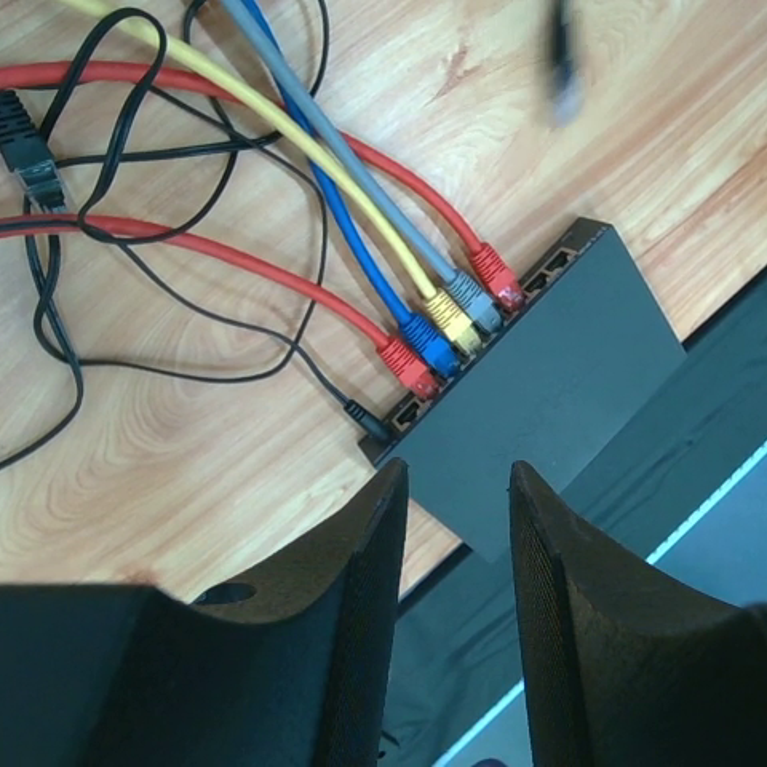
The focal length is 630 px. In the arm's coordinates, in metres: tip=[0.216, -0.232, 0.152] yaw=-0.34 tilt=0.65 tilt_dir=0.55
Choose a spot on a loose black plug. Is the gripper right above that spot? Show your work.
Loose black plug: pixel (19, 141)
Going straight down, the gripper lands at: (315, 323)
Offset right in the image: about -0.092 m
Offset up in the image: about 0.074 m
Image right, in the arm's axes = (cos(yaw), sin(yaw)) = (cos(-0.34), sin(-0.34)) = (0.943, -0.333)
Image up, in the arm's axes = (-sin(yaw), cos(yaw)) = (0.333, 0.943)
Move = offset right * image right + offset up * image up = -0.092 * (0.943, -0.333) + 0.074 * (0.333, 0.943) = (-0.062, 0.100) m
New position = tip + move = (0.216, -0.232) + (-0.062, 0.100) = (0.154, -0.132) m
Distance to move = sqrt((-0.062)^2 + 0.100^2) = 0.118 m
Lined up (within 0.02 m)? 0.118 >= 0.02, so no
